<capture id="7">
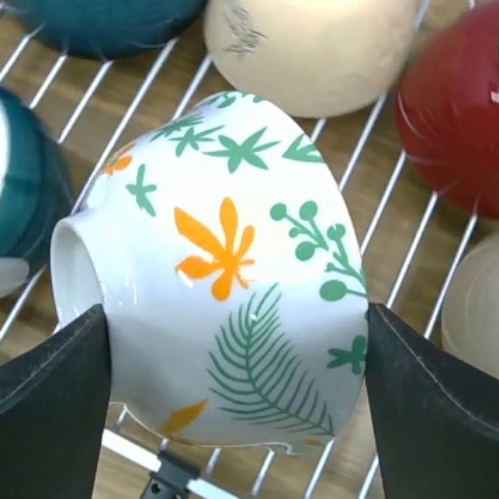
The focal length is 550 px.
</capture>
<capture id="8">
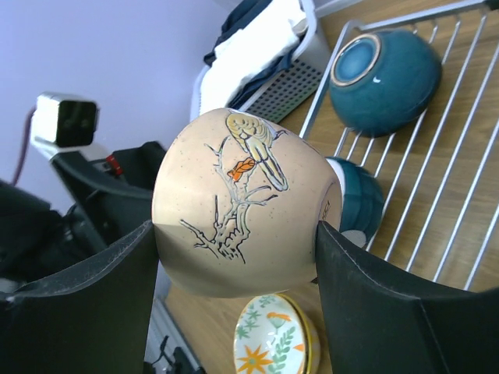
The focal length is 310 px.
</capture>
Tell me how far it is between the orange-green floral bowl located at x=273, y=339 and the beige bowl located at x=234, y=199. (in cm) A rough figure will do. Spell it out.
thirty-five centimetres
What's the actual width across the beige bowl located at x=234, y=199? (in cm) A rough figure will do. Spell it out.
seven centimetres
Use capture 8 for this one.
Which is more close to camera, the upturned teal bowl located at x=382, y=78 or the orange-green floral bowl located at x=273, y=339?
the upturned teal bowl
